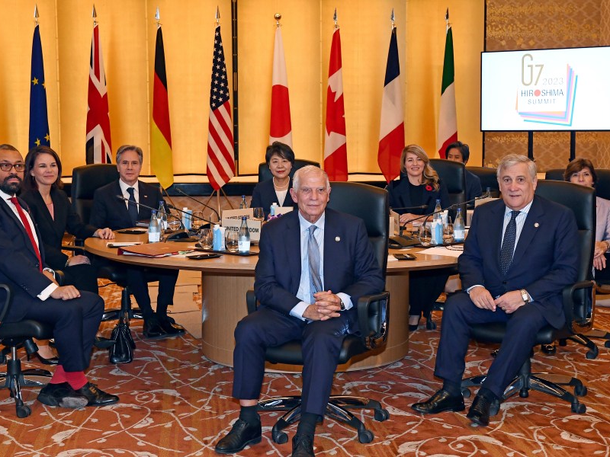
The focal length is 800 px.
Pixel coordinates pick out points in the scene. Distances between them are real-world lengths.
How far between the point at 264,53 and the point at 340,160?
4.98 feet

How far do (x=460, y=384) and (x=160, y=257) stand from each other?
1694 millimetres

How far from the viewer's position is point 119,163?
220 inches

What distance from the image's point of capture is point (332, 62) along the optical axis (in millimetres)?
8393

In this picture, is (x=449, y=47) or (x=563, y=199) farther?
(x=449, y=47)

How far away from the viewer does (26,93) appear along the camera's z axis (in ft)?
27.2

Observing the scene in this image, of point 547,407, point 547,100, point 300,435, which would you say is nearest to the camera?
point 300,435

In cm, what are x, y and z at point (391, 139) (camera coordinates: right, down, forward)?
(90, -92, 834)

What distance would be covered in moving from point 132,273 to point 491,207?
245cm

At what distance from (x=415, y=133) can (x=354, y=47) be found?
118cm

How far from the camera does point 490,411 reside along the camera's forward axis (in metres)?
3.93

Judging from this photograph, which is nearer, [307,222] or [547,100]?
[307,222]

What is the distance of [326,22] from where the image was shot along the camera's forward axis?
894cm

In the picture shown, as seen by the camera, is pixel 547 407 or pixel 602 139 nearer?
pixel 547 407

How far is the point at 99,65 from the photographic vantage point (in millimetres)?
7963

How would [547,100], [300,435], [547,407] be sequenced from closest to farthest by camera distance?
[300,435] → [547,407] → [547,100]

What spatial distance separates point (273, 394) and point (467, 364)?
51.8 inches

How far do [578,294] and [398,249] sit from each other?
111 centimetres

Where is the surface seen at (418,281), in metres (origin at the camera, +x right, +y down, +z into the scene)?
(0.81, 0.38, 5.69)

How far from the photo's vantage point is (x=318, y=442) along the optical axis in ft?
11.9

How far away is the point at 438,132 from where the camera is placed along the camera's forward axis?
8.56m

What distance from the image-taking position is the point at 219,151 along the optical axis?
7.84 metres

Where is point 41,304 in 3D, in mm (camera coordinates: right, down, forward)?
(-1304, 375, 3956)
